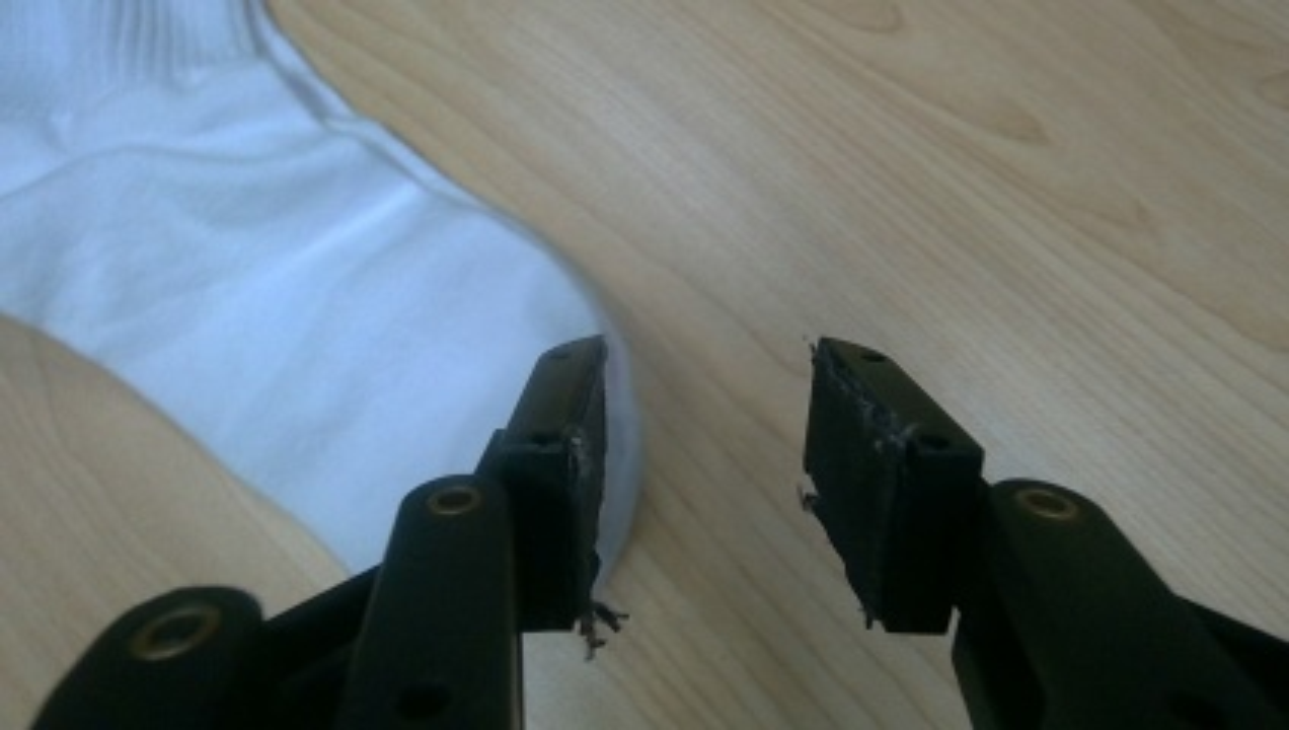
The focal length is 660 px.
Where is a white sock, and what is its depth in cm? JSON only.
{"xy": [253, 257], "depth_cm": 16.7}
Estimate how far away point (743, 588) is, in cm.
15.5
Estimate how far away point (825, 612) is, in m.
0.154
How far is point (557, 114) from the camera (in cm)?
17.9
